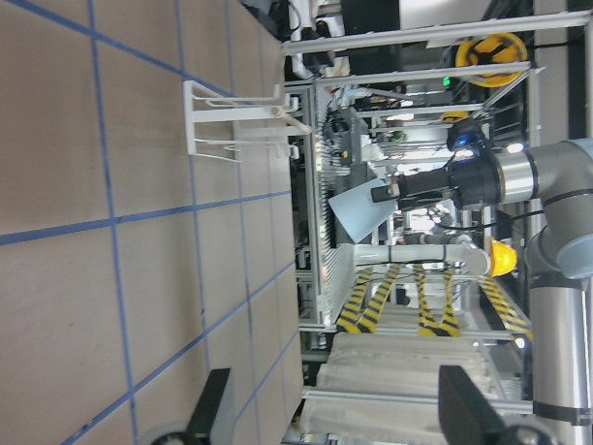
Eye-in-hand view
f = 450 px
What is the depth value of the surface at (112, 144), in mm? 597 millimetres
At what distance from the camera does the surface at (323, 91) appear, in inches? 85.5 inches
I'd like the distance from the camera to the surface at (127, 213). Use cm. 62.5 centimetres
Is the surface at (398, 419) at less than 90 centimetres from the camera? No
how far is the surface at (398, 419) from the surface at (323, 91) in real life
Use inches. 58.5 inches
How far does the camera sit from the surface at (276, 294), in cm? 133.5 centimetres
